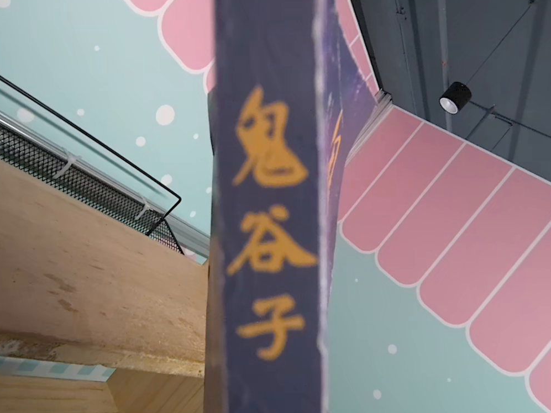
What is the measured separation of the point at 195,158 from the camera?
2.164ft

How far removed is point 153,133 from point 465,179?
23.42 inches

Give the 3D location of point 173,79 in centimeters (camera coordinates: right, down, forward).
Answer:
(-15.4, -17.8, 56.3)

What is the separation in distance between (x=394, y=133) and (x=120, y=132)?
23.37 inches

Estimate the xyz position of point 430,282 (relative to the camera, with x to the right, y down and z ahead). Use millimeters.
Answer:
(296, 137, 704)

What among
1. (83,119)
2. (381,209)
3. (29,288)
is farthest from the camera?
(381,209)

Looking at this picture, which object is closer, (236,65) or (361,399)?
(236,65)

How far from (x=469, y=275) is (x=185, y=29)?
2.030ft

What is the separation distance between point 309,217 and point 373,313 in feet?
2.399

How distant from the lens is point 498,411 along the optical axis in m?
0.590

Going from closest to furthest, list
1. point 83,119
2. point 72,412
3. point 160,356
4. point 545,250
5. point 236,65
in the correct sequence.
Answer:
point 236,65 < point 160,356 < point 72,412 < point 83,119 < point 545,250

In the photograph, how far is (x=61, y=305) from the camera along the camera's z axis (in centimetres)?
22.3

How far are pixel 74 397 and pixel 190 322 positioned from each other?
25.5 cm

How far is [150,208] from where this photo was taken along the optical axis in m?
0.591

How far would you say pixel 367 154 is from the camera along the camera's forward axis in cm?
87.0

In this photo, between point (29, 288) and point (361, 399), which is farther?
point (361, 399)

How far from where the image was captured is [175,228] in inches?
25.88

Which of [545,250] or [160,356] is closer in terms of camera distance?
[160,356]

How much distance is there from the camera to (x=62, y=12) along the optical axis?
1.425 feet

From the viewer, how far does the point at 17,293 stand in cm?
20.4

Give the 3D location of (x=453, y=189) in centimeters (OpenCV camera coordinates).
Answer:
(35.8, -3.1, 74.9)

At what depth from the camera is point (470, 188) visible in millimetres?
735

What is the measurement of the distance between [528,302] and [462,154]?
11.54 inches
